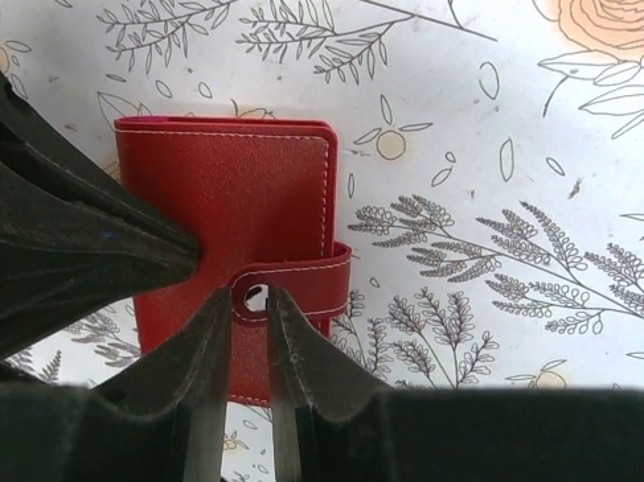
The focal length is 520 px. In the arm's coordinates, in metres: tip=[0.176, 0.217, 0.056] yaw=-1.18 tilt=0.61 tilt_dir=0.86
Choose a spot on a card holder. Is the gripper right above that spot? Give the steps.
Card holder: at (247, 186)
Spot straight below the gripper: (258, 287)
Offset right in the image ~ -0.009 m
Offset up in the image ~ 0.026 m
Image right, in the arm's axes = (cos(yaw), sin(yaw)) = (cos(-1.18), sin(-1.18)) = (0.381, -0.925)
Image up, in the arm's axes = (-sin(yaw), cos(yaw)) = (0.925, 0.381)
Move = offset right * image right + offset up * image up = -0.009 * (0.381, -0.925) + 0.026 * (0.925, 0.381) = (0.021, 0.018) m
New position = tip + move = (0.176, 0.217) + (0.021, 0.018) = (0.197, 0.235) m
Length of the move = sqrt(0.021**2 + 0.018**2) = 0.028 m
Lined up (within 0.02 m)? 0.028 >= 0.02, so no
